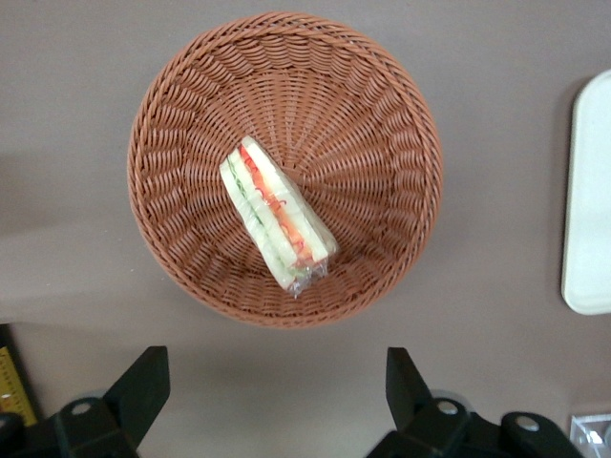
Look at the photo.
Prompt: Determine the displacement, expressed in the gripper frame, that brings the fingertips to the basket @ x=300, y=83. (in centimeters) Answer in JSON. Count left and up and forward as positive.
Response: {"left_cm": -0.6, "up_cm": 16.4, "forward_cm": 22.5}

